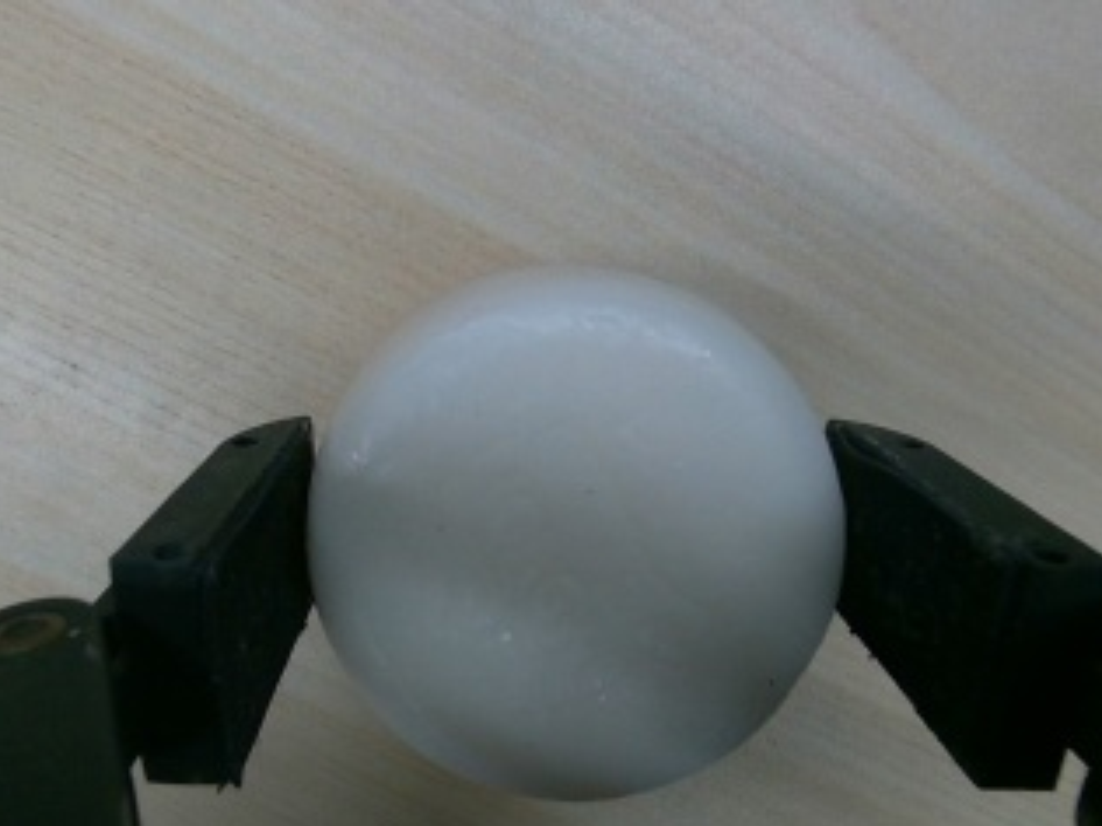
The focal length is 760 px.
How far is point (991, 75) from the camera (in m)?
0.111
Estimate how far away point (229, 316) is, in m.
0.115
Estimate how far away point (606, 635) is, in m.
0.077
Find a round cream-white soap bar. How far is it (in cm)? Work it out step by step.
Location: (578, 516)
Edge pixels: (309, 533), (841, 533)
Apparent size = 841 − 309 = 532 px
Real size ≈ 5.6 cm
Depth = focal length × real size / apparent size = 760 × 5.6 / 532 = 8.0 cm
